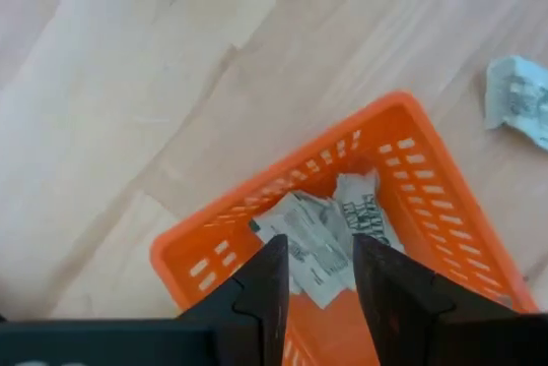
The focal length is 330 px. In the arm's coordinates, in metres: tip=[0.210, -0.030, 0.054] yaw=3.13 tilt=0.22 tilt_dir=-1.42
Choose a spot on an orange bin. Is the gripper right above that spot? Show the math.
Orange bin: at (437, 207)
Where the gripper would land: (312, 213)
Error right in the image: about 0.052 m
Error up in the image: about 0.007 m
Image right, in the arm's axes = (cos(yaw), sin(yaw)) = (cos(3.13), sin(3.13)) = (-1.000, 0.012)
Image up, in the arm's axes = (-sin(yaw), cos(yaw)) = (-0.012, -1.000)
Move = error right * image right + error up * image up = 0.052 * (-1.000, 0.012) + 0.007 * (-0.012, -1.000) = (-0.052, -0.006) m
New position = tip + move = (0.210, -0.030) + (-0.052, -0.006) = (0.158, -0.036) m
Distance to move = sqrt((-0.052)^2 + (-0.006)^2) = 0.052 m
Lined up (within 0.02 m)? 0.052 >= 0.02, so no
